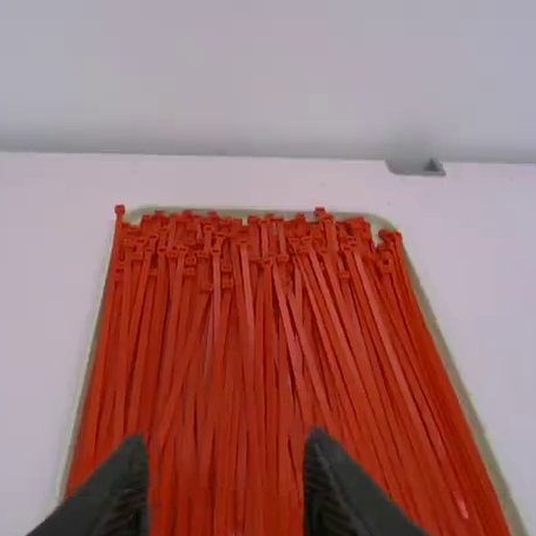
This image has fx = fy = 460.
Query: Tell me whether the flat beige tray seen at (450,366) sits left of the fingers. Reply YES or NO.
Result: NO.
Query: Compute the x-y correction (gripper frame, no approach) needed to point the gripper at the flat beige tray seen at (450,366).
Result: Right: 6.4 in, down: 5.0 in.
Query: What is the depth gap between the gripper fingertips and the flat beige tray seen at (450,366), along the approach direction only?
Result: 8.0 in.
